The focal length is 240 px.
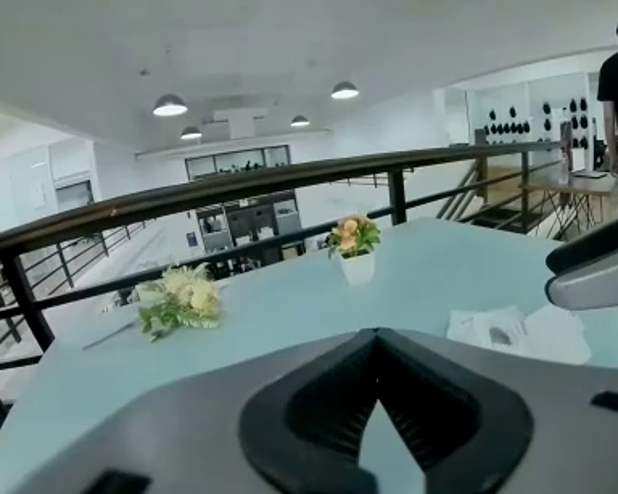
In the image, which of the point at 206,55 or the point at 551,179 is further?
the point at 206,55

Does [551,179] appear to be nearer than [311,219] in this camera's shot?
Yes

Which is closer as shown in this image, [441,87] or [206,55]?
[441,87]

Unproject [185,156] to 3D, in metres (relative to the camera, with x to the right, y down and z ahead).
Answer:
(-3.331, -2.231, 6.067)

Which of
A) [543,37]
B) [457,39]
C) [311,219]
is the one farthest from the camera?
[311,219]

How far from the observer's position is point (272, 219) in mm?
7962

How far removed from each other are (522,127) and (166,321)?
18.529 ft

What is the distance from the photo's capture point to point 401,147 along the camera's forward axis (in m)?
4.519

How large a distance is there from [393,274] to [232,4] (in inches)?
157.59

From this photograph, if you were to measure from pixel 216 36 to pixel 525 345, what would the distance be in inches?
187.61

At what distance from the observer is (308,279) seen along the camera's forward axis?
1.887ft

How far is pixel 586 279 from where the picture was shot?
9.0cm

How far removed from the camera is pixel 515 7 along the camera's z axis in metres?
1.377

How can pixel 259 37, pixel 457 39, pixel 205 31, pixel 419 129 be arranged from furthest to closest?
pixel 419 129 > pixel 259 37 > pixel 205 31 > pixel 457 39

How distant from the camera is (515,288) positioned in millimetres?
343

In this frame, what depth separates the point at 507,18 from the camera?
155.3 cm

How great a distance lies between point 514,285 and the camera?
0.350 m

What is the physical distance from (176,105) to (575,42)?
539.8cm

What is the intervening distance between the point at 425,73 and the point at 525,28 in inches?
72.26

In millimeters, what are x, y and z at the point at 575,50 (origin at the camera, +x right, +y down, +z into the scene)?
(2870, -2139, 1083)

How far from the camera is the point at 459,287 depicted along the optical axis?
0.404 m

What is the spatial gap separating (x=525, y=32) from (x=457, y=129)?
246.7cm

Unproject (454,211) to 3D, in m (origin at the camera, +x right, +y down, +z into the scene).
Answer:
(2.068, -0.465, 3.035)
